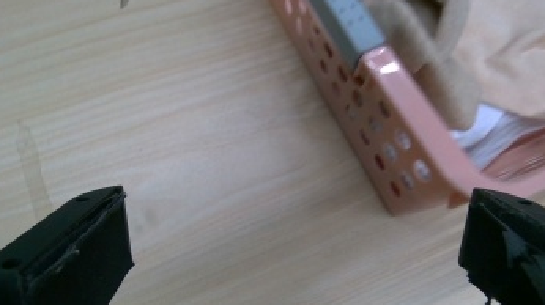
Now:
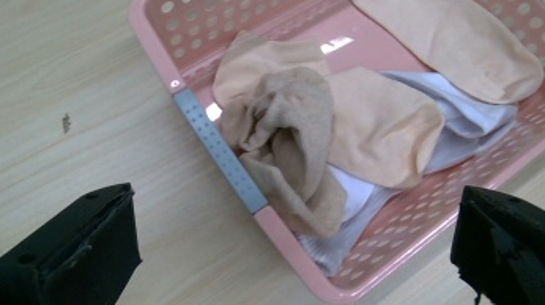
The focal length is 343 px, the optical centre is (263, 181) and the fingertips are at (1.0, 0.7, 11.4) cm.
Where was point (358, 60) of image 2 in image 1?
out of view
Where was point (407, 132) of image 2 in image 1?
out of view
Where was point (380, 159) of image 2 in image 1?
[518, 76]
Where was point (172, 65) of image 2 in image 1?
out of view
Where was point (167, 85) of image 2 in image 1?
out of view
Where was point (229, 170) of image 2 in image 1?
[341, 6]
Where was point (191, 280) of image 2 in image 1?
[237, 196]
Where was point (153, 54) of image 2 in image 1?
out of view
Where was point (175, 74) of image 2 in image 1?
out of view
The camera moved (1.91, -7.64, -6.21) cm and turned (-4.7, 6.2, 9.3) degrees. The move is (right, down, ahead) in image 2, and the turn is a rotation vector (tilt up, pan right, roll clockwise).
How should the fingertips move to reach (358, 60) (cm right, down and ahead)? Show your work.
Match in image 1: out of view, so can't triangulate
Depth by eye ≈ 29.8 cm
Right of the camera = (x - centre x) × depth / focal length = (358 - 263) × 29.8 / 343 = 8.3 cm
Down from the camera = (y - centre y) × depth / focal length = (60 - 181) × 29.8 / 343 = -10.5 cm
Offset = (right, down, depth) - fingertips = (8.3, -10.5, 29.8) - (1.0, 0.7, 11.4) = (7.3, -11.2, 18.4) cm
Between the fingers? no
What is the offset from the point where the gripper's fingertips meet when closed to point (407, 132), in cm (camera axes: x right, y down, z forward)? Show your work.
Match in image 1: out of view, so can't triangulate
Depth by eye ≈ 25.9 cm
Right of the camera = (x - centre x) × depth / focal length = (407 - 263) × 25.9 / 343 = 10.9 cm
Down from the camera = (y - centre y) × depth / focal length = (132 - 181) × 25.9 / 343 = -3.7 cm
Offset = (right, down, depth) - fingertips = (10.9, -3.7, 25.9) - (1.0, 0.7, 11.4) = (9.9, -4.4, 14.5) cm
Between the fingers? no
